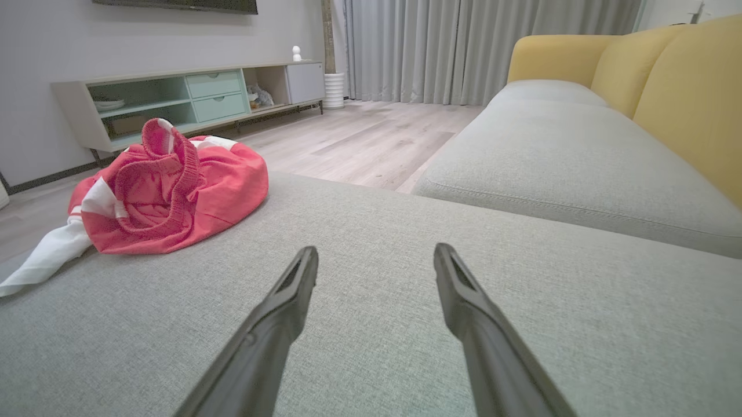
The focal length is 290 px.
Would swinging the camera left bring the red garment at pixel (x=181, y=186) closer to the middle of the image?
yes
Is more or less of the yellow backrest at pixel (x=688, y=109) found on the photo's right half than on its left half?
more
